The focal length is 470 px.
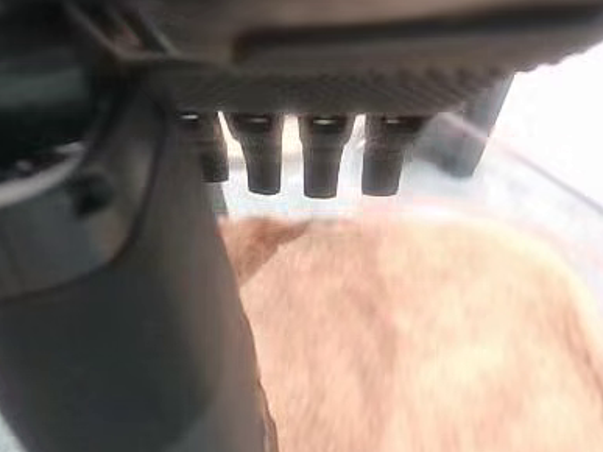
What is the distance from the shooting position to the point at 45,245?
47 millimetres

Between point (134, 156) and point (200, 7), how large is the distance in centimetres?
1.7

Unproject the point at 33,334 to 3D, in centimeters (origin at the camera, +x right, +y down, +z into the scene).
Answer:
(-2.9, 1.2, 5.0)

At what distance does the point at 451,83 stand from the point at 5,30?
0.178 feet

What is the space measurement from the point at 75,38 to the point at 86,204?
17mm

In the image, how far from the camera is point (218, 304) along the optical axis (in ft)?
0.21

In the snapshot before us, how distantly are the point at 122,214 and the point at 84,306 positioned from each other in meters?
0.01

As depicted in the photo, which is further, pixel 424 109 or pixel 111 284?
pixel 424 109

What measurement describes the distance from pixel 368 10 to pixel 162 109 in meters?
0.03

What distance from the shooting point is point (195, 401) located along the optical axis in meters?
0.06

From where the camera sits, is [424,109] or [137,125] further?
[424,109]

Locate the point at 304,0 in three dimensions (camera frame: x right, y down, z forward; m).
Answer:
(0.000, -0.023, 0.048)

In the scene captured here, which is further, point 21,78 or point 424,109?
point 424,109

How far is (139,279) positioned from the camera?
5.3cm

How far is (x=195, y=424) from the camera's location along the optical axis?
0.209 ft

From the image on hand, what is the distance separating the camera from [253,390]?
75 mm

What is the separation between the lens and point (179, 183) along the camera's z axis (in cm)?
5.8

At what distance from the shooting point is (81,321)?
0.167 feet

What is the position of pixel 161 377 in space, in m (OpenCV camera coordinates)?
(-0.017, 0.019, 0.058)

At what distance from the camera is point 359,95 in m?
0.07
